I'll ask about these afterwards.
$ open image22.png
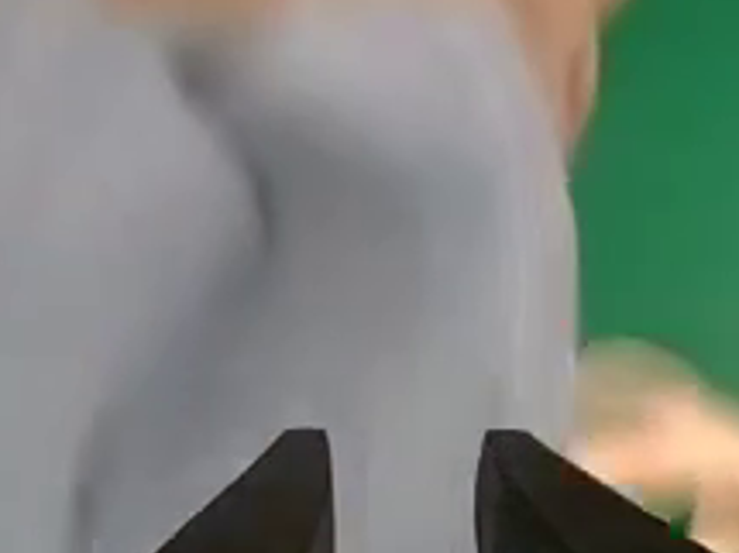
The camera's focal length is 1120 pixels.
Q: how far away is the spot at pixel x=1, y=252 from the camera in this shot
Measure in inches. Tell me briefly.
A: The depth is 10.7 inches.
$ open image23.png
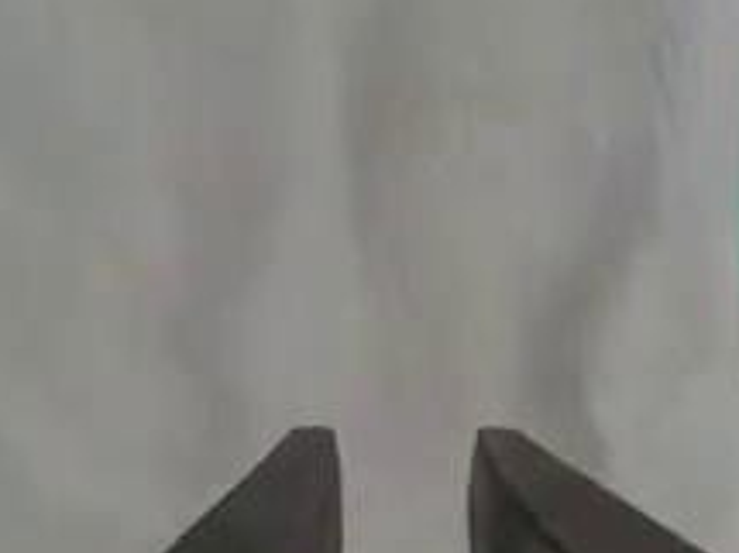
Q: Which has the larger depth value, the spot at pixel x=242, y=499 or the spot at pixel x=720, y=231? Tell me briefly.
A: The more distant is the spot at pixel x=720, y=231.
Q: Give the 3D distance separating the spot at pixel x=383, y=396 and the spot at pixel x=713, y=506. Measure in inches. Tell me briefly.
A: They're about 3.8 inches apart.
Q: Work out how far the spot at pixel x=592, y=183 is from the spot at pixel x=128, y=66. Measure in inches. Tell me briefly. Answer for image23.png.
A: Close to 4.9 inches.
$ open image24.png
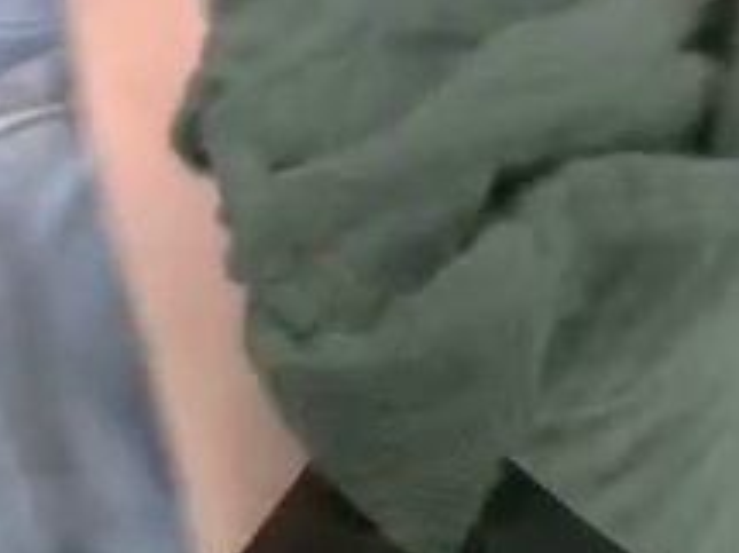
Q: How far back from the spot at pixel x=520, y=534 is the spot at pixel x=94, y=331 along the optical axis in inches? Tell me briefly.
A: Looks like 6.3 inches.
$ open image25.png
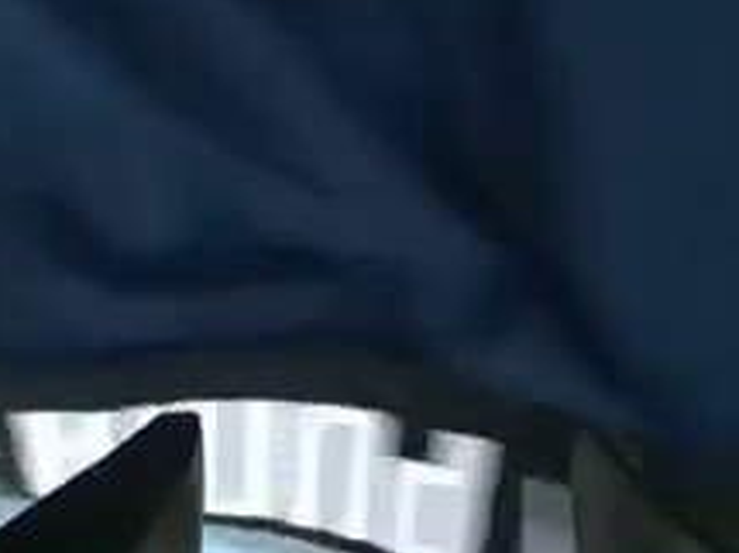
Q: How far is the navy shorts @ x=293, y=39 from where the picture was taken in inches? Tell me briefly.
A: Roughly 7.0 inches from the viewpoint.
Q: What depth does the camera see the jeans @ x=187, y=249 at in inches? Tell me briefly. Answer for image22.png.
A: Somewhere near 11.3 inches.
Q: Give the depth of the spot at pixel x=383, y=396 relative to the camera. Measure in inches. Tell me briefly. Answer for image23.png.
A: About 11.0 inches.
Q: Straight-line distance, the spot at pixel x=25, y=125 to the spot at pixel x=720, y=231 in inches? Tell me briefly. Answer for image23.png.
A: roughly 7.3 inches
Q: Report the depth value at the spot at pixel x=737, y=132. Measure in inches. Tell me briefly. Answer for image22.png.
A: Approximately 15.6 inches.
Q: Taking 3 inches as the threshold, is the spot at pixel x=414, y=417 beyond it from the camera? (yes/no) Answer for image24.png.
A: yes
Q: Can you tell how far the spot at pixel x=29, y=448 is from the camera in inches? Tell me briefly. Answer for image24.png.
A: Depth: 8.8 inches.
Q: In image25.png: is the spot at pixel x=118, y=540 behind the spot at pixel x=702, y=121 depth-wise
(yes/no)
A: no
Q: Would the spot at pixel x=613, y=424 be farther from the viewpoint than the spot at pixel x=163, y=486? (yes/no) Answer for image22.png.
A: yes
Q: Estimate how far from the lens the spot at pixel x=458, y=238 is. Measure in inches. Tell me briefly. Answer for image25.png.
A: Roughly 7.0 inches.
